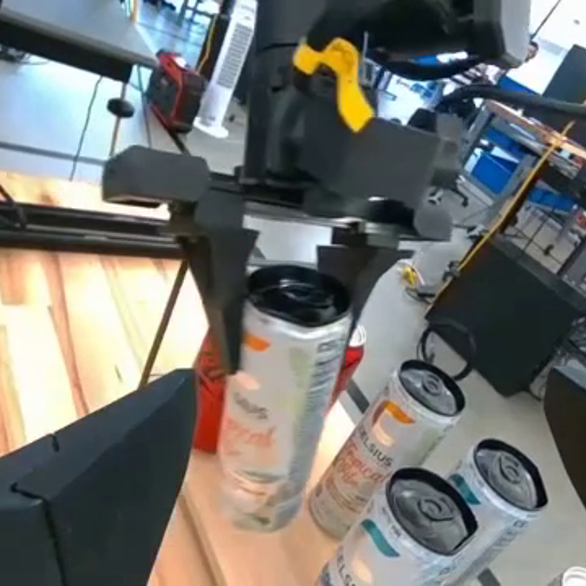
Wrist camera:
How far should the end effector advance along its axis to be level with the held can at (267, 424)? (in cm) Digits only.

13.3

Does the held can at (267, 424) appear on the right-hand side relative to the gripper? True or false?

false

